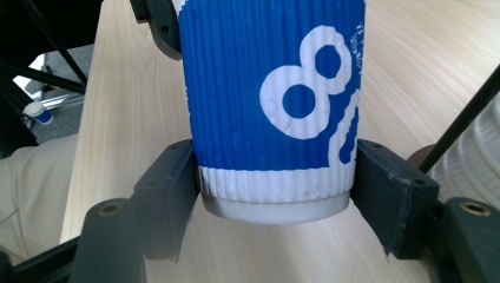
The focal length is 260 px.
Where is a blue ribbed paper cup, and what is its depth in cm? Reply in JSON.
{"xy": [272, 50], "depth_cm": 6.4}
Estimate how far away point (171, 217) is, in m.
0.067
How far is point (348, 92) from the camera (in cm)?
7.1
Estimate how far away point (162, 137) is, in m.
0.236
